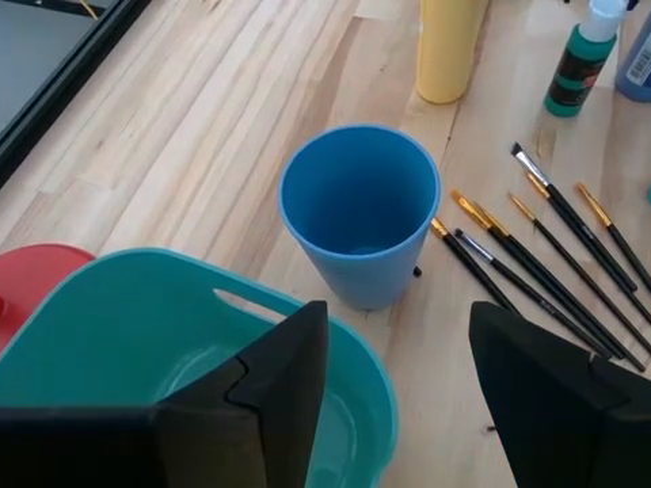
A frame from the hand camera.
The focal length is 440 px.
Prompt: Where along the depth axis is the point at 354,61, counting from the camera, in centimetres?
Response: roughly 45.0 centimeters

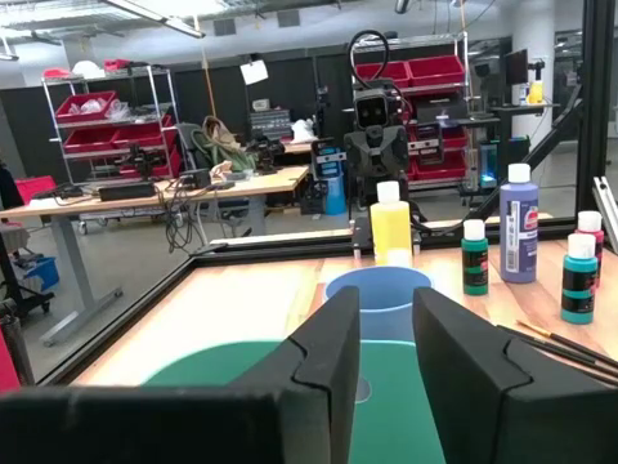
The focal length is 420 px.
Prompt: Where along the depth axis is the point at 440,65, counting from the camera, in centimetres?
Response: roughly 372.7 centimeters

